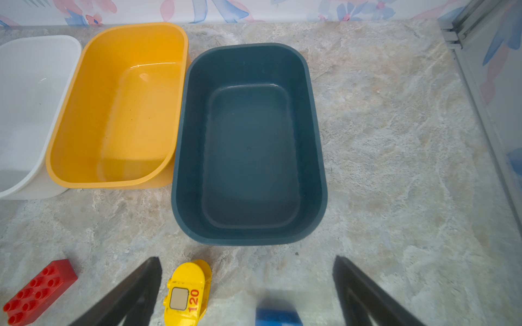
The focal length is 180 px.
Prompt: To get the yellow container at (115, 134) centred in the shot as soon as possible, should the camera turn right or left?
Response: Left.

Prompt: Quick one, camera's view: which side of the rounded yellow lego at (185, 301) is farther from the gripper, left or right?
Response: Left.

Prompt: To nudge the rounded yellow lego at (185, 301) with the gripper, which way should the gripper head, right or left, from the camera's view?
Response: Left.

